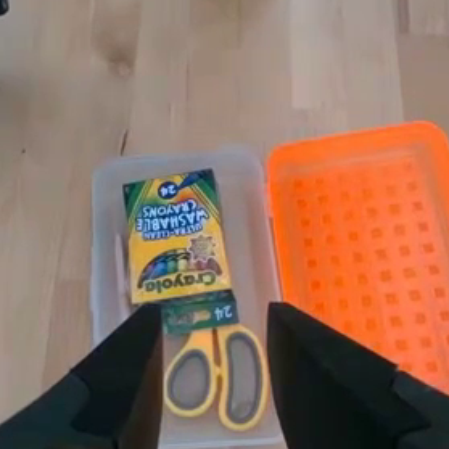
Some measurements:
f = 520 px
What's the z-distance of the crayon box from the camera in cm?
37.8 centimeters
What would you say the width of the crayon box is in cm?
6.9 centimeters
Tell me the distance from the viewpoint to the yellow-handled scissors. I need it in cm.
37.2 centimeters
